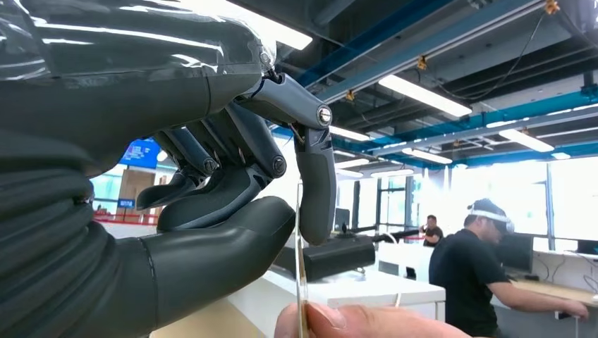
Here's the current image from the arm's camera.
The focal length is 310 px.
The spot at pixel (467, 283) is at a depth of 4.7 feet.
